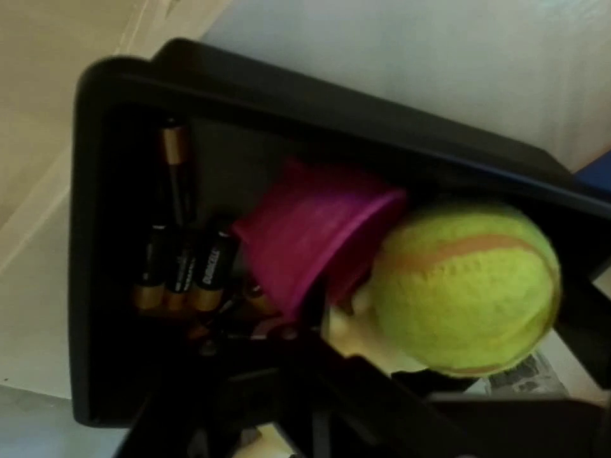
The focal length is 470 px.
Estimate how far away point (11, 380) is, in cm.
24.9
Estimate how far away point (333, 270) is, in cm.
16.0
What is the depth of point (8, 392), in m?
0.252
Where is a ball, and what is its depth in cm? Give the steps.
Position in the image: (464, 285)
Opposite edges: (369, 290), (559, 290)
Size in pixels = 559 - 369 = 190 px
Actual size ≈ 6.1 cm
Distance from the camera = focal length * actual size / size in pixels = 470 * 6.1 / 190 = 15.1 cm
